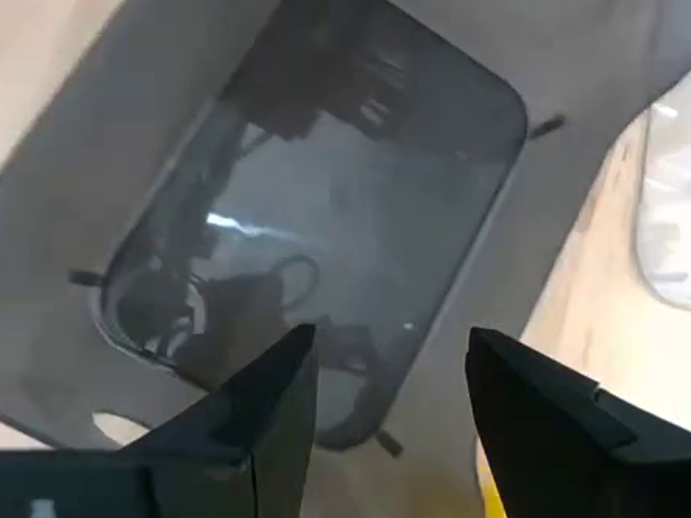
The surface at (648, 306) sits 9.2 in from the camera.
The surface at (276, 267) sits 7.8 in from the camera.
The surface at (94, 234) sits 7.3 in from the camera.
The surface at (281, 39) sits 8.1 in from the camera.
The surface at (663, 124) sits 9.6 in from the camera.
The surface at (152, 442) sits 2.3 in from the camera.
